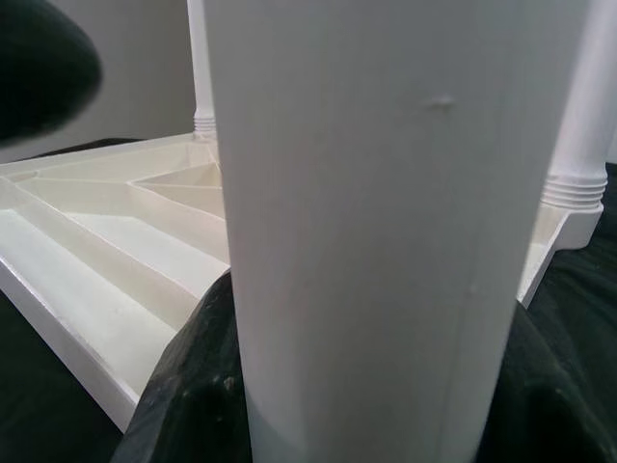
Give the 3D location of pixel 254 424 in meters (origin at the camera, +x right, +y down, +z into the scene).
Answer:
(-0.008, 0.031, 0.060)

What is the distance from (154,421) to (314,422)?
0.074 feet

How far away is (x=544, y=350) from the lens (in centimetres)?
6.0

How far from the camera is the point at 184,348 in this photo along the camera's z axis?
62mm

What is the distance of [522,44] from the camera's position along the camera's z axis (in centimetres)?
4.7

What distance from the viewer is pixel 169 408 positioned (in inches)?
2.13

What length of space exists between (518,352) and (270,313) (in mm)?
39

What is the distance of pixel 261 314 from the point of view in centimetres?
5.6

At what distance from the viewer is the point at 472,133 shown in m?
0.050

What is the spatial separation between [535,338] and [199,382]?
5.3cm

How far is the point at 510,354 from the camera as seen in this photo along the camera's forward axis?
0.196ft

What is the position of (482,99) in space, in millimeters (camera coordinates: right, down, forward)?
(22, -16, 49)

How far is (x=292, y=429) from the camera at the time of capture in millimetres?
57

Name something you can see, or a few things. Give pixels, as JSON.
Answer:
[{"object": "leg", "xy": [386, 241]}]
